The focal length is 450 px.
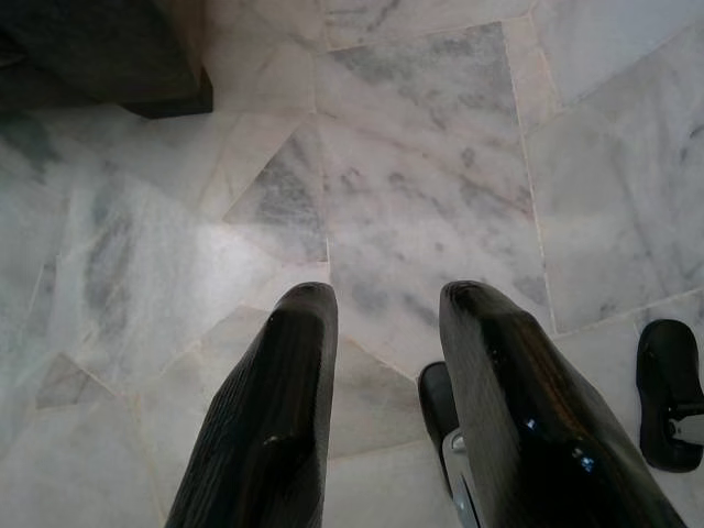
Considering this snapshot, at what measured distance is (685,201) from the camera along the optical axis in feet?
2.154

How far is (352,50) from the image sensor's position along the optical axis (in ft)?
2.480

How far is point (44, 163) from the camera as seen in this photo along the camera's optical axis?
0.821 m

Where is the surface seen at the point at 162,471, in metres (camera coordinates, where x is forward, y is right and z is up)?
(0.696, -0.304, -0.328)

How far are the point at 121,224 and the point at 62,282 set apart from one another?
0.142 m

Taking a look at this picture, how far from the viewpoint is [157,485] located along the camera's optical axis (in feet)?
2.279

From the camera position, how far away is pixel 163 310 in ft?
2.397

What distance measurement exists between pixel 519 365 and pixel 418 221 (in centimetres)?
63.9

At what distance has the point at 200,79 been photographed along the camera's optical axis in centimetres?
70.6

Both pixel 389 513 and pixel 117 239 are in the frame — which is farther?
pixel 117 239

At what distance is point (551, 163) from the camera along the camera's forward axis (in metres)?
0.686

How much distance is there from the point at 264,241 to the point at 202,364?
0.218 meters

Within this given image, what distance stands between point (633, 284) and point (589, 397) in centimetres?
69.6

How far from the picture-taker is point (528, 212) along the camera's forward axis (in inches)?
26.68

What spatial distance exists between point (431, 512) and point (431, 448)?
0.086 m

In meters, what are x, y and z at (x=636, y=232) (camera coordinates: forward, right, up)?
(0.658, 0.413, 0.043)

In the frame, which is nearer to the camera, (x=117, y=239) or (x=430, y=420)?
(x=430, y=420)

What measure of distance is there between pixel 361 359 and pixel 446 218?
250 mm

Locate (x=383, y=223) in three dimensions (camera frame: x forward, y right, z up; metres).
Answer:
(0.699, 0.042, 0.060)

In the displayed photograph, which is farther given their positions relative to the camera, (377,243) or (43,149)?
(43,149)

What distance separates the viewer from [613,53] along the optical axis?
701 mm
